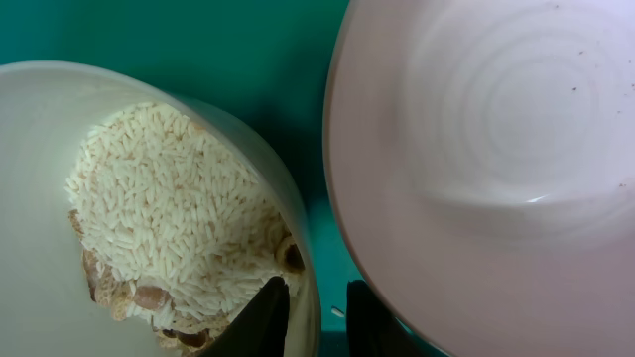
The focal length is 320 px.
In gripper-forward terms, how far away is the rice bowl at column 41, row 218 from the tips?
1.0 in
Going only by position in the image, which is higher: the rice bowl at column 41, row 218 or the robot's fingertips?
the rice bowl at column 41, row 218
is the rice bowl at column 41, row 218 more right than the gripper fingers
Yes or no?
no
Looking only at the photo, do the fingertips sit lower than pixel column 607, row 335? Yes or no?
no
